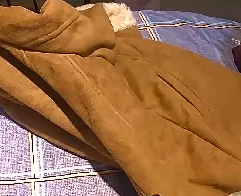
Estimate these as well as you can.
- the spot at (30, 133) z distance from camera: 15.0 inches.
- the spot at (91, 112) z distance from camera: 10.1 inches.
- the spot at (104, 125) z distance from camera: 10.0 inches.
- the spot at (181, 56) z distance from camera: 14.7 inches.
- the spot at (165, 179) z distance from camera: 10.4 inches.
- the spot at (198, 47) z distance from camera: 20.7 inches.
